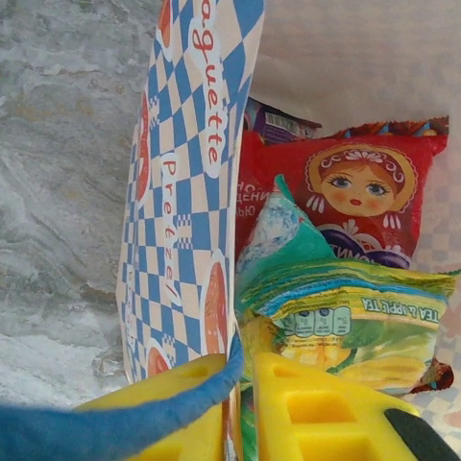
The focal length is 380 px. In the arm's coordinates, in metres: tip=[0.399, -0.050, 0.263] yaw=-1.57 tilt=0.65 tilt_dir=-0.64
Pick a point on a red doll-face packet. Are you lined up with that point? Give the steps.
Red doll-face packet: pixel (357, 184)
Where the gripper would land if lowered vertically: (185, 336)
Offset right in the picture ≈ 0.126 m
Offset up in the picture ≈ 0.073 m
Picture right, in the arm's axes = (cos(yaw), sin(yaw)) = (cos(-1.57), sin(-1.57)) = (0.001, -1.000)
Picture up, in the arm's axes = (-sin(yaw), cos(yaw)) = (1.000, 0.001)
Move = offset right · picture right + offset up · picture up = 0.126 · (0.001, -1.000) + 0.073 · (1.000, 0.001) = (0.073, -0.126) m
Target = tip + move = (0.399, -0.050) + (0.073, -0.126) = (0.472, -0.176) m
Length of the move = √(0.073² + (-0.126)²) = 0.146 m
Lined up (within 0.02 m)? 0.146 ≥ 0.02, so no
